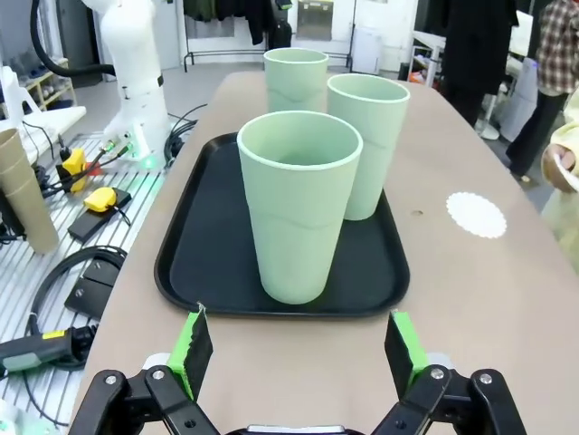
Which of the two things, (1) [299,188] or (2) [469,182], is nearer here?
(1) [299,188]

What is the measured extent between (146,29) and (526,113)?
2.980m

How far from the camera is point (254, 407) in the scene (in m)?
0.236

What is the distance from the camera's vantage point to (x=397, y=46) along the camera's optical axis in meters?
3.575

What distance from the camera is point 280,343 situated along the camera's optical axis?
0.917 ft

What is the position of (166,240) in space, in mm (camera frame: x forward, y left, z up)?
(342, 138, -14)

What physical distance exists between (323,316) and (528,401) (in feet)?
0.741

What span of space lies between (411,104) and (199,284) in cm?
64.2

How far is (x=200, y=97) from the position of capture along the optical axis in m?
2.963

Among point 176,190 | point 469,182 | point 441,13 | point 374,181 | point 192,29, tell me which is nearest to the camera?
point 374,181

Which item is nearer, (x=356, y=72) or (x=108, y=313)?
(x=108, y=313)

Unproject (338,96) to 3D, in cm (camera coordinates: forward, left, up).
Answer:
(29.3, -4.5, 12.5)

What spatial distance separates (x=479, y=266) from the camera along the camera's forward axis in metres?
0.347

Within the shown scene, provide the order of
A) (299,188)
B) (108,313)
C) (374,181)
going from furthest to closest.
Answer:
(374,181) → (108,313) → (299,188)

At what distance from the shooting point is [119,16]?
479 millimetres

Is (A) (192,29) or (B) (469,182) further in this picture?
(A) (192,29)

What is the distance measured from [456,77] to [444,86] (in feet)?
0.748

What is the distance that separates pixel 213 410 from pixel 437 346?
20.9 cm

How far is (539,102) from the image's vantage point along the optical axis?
1.664m

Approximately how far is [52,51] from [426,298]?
13.056ft

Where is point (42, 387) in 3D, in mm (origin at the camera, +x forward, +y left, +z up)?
(340, 369, -235)

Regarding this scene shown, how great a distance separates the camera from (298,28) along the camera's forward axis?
347.0 cm

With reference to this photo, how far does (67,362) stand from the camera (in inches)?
14.39
